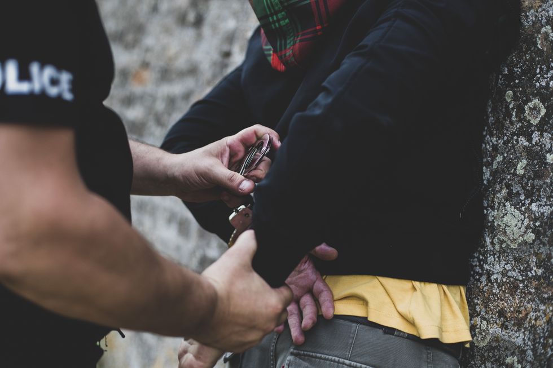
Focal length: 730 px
Q: What is the depth value of the jeans pocket?
A: 118.4 cm.
